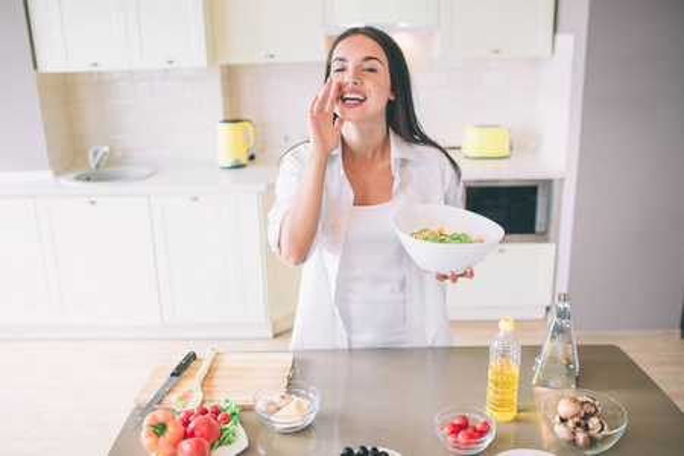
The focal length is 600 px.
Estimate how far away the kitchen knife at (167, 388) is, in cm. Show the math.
Edges: (194, 352), (134, 426)
Real size across the view ≈ 22.6 cm
Apparent size = sqrt((194 - 134)^2 + (426 - 352)^2) = 95 px
Distance from the camera = focal length * real size / apparent size = 600 * 22.6 / 95 = 142.7 cm
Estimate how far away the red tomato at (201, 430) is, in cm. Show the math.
Edges: (187, 430), (220, 430)
Real size across the view ≈ 6.6 cm
Apparent size = 220 - 187 = 33 px
Distance from the camera = focal length * real size / apparent size = 600 * 6.6 / 33 = 120.0 cm
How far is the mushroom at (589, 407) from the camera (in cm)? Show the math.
Edges: (578, 397), (600, 414)
Real size across the view ≈ 5.9 cm
Apparent size = sqrt((600 - 578)^2 + (414 - 397)^2) = 28 px
Distance from the camera = focal length * real size / apparent size = 600 * 5.9 / 28 = 126.4 cm
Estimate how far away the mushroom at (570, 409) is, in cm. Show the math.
Edges: (556, 408), (581, 408)
Real size across the view ≈ 5.2 cm
Apparent size = 581 - 556 = 25 px
Distance from the camera = focal length * real size / apparent size = 600 * 5.2 / 25 = 124.8 cm
